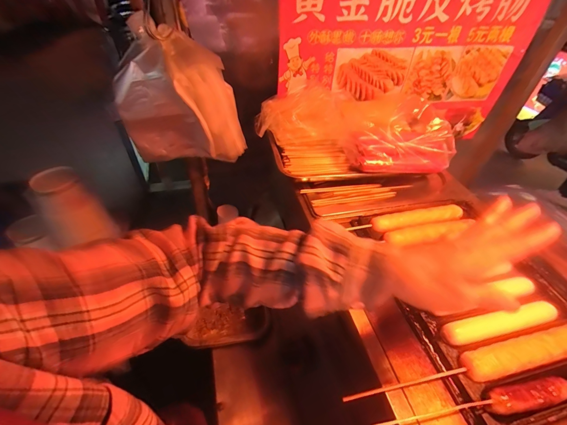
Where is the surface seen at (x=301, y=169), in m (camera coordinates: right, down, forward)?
(0.035, -0.083, 0.547)

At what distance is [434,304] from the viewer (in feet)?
0.787

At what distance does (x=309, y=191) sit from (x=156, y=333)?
13.78 inches

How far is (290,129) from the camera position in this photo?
56.4cm

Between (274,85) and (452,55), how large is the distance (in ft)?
1.384

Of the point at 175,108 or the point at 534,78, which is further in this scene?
the point at 534,78

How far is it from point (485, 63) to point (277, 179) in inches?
22.95

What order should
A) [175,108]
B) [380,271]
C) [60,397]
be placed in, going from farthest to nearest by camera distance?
[175,108]
[380,271]
[60,397]

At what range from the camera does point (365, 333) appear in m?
0.344

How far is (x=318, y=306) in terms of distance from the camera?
0.870ft

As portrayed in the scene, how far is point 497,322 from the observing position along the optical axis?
1.164 feet

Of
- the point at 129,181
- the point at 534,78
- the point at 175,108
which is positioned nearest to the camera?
the point at 175,108

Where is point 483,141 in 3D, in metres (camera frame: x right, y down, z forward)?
(0.614, -0.219, 0.874)

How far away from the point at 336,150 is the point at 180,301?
1.407 ft

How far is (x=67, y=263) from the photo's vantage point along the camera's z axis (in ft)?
0.657

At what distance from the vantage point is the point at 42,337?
6.87 inches

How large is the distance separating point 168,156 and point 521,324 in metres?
0.605

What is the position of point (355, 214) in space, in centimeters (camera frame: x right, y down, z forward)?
(12.5, 0.4, 49.3)

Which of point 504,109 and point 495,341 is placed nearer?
point 495,341

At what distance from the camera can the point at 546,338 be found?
1.095 ft

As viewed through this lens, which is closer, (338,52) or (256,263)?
(256,263)

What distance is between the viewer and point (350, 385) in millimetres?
519

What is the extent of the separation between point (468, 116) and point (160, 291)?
89.2 centimetres
